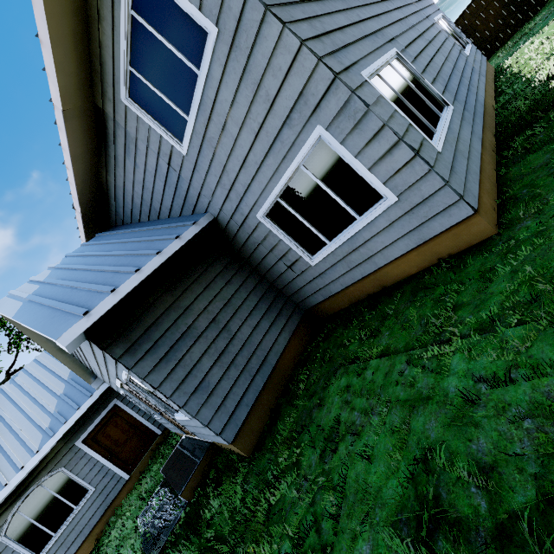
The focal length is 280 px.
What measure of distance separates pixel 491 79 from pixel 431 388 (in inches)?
389

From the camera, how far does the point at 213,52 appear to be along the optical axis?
138 inches

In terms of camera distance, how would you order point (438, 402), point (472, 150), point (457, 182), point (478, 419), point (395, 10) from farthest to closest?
1. point (395, 10)
2. point (472, 150)
3. point (457, 182)
4. point (438, 402)
5. point (478, 419)

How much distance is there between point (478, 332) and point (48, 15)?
20.9 feet

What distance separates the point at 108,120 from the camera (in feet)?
17.1

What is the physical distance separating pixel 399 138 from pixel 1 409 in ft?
50.6

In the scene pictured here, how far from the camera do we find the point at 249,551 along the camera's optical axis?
126 inches

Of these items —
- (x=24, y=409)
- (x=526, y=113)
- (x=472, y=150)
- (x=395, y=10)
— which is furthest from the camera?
(x=24, y=409)

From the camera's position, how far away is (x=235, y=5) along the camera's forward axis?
3.05 metres

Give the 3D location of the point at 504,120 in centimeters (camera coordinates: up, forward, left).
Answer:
(321, 570, -468)

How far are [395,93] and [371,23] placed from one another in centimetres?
177

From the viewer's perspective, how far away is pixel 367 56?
378 centimetres

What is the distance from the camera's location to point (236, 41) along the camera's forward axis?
3.29 m

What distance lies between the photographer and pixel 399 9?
606cm

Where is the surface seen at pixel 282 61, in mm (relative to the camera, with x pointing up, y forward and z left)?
(2490, 3193, -65)

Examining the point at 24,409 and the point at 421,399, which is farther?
the point at 24,409

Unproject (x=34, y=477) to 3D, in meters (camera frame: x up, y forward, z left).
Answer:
(-6.44, 8.91, 7.81)

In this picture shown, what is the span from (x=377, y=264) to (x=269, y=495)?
356cm

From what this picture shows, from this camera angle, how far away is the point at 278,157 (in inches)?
159

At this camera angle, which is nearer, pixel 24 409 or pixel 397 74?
pixel 397 74

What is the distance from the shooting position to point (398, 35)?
5047 millimetres

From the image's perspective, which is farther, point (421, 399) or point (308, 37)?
point (308, 37)

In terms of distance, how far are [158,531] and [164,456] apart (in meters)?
4.19
